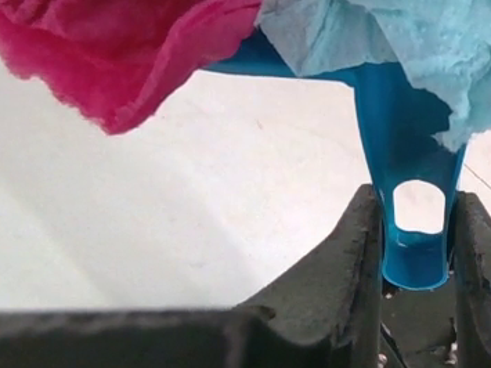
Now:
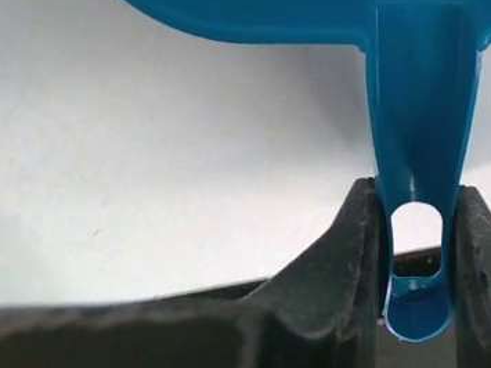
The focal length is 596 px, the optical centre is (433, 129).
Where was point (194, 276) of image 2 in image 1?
hidden
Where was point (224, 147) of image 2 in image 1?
[341, 210]
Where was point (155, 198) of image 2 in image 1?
[311, 236]
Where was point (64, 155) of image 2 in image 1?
[272, 223]
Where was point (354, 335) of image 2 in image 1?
on the gripper
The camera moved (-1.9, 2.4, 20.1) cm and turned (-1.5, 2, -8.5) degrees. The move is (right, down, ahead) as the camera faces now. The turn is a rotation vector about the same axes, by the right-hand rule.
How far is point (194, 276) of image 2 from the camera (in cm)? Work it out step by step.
Same point in image 1: hidden, so can't triangulate
Estimated depth ≈ 18.0 cm
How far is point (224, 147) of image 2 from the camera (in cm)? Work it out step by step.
Same point in image 1: (341, 210)
Lens distortion: small
With the camera's turn undone = (341, 210) rotated by (1.5, -2, 8.5) degrees = (310, 179)
Shift in x = 310 - 224 = 86 px
Pixels from centre = 310 - 433 = -123 px
Depth = (focal length * move right - pixels from centre * move ahead) / shift = (596 * (-1.9) - (-123) * 20.1) / 86 = (-1132.4 - (-2472.3)) / 86 = 1339.9 / 86 = 15.6 cm
